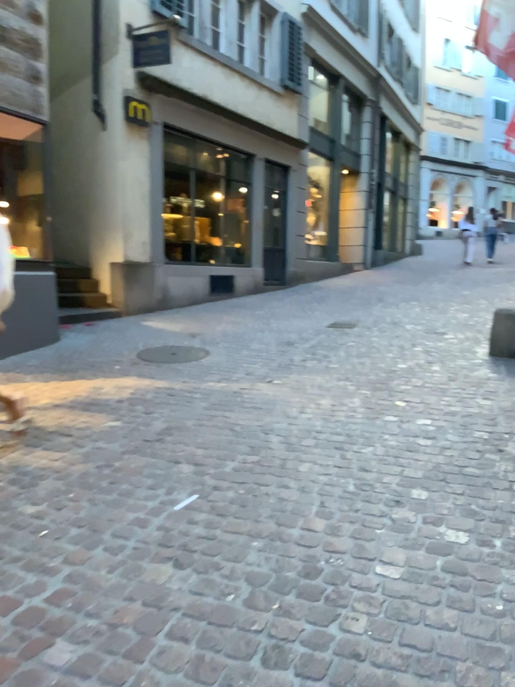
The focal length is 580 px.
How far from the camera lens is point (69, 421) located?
12.0 ft

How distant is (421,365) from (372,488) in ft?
7.54

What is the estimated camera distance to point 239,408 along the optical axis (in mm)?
3867

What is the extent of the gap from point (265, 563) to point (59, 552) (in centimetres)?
78

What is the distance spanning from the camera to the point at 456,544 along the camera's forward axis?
6.93 feet

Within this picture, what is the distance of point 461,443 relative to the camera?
120 inches

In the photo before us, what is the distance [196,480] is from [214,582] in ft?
2.75

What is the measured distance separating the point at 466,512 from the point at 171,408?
2.15m

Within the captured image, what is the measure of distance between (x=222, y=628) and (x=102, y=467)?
56.4 inches

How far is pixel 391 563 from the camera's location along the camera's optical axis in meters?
2.02

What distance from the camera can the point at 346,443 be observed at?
316cm

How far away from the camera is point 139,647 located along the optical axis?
1.66 metres

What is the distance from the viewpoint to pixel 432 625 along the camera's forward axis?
67.2 inches

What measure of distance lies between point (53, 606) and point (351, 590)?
0.97 m

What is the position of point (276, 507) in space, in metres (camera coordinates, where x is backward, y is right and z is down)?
(-2.47, 0.09, 0.73)

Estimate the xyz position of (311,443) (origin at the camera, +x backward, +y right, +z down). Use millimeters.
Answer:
(-3186, 303, 591)

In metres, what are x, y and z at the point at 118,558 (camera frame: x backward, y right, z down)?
(-2.12, -0.51, 0.82)

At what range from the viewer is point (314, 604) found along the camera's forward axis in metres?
1.82
